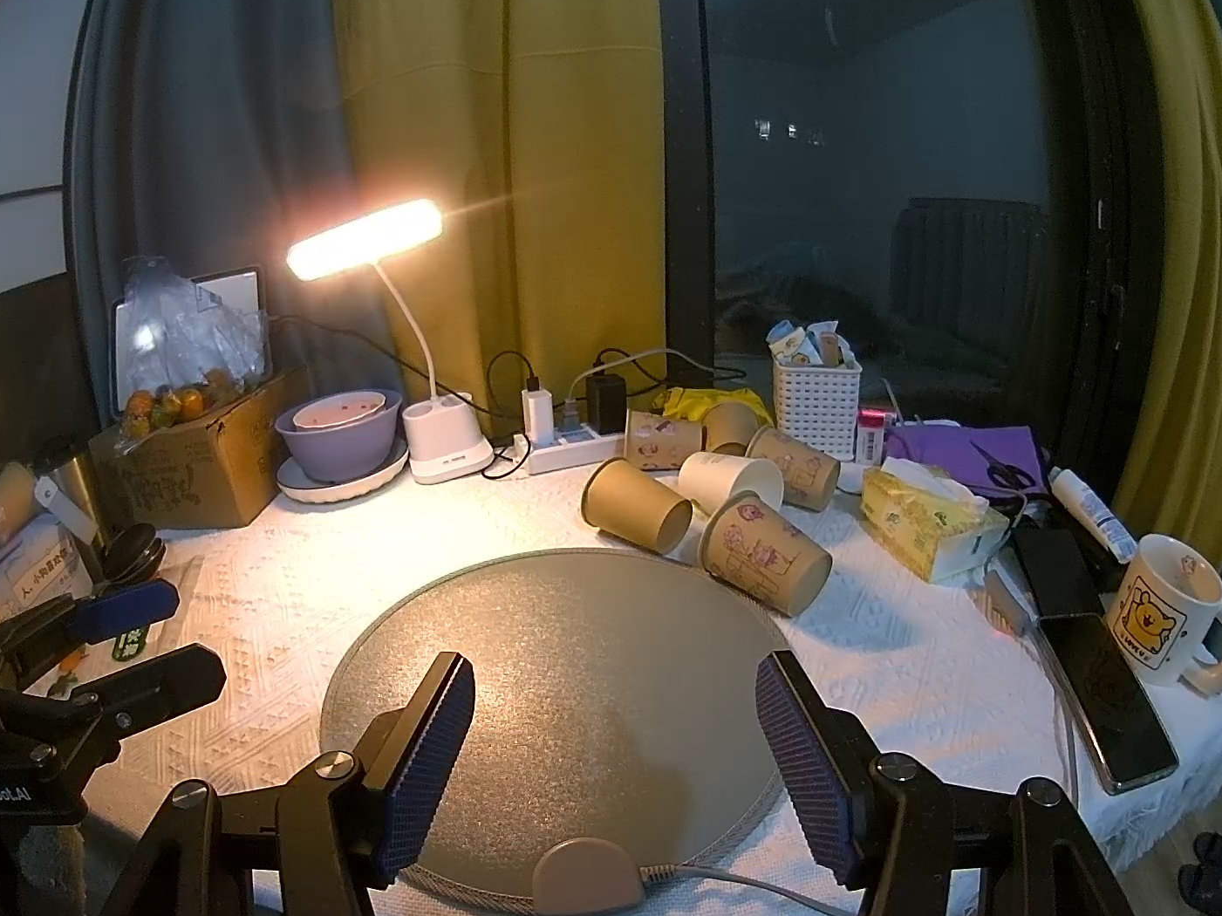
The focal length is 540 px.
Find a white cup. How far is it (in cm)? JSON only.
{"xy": [711, 476], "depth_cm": 47.3}
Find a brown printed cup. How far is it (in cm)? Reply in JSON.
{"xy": [750, 547], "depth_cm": 37.0}
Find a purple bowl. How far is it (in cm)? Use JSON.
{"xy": [343, 453], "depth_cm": 55.3}
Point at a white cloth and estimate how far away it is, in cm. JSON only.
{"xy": [905, 653], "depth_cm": 32.7}
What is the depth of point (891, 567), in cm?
41.4
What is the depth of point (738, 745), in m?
0.279
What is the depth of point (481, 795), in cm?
25.5
